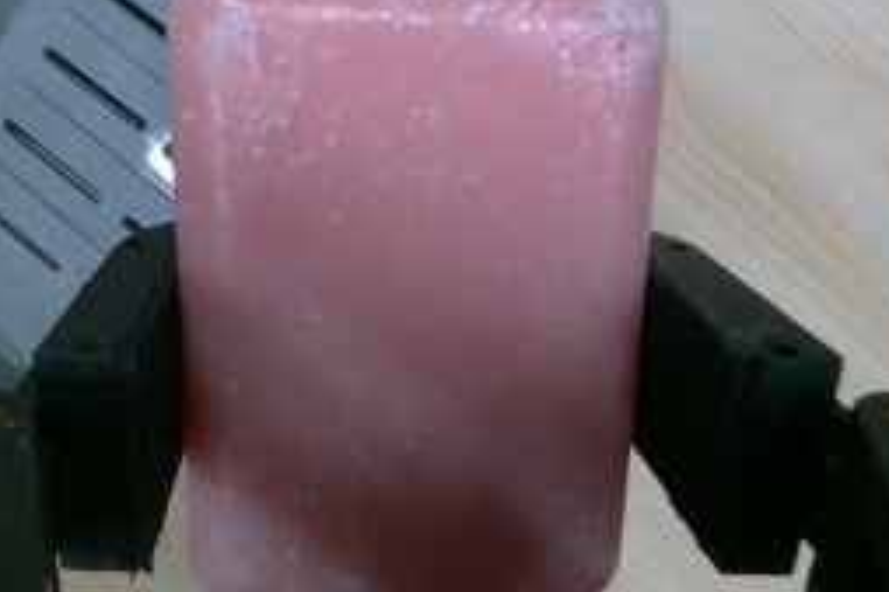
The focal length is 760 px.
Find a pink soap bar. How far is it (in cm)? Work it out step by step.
Location: (414, 89)
Edge pixels: (180, 280), (642, 280)
Apparent span = 642 - 180 = 462 px
Physical span ≈ 4.8 cm
Depth = focal length * physical span / apparent span = 760 * 4.8 / 462 = 7.9 cm
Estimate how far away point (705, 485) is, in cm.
7.5
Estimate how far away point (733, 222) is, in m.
0.181
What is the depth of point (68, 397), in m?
0.069
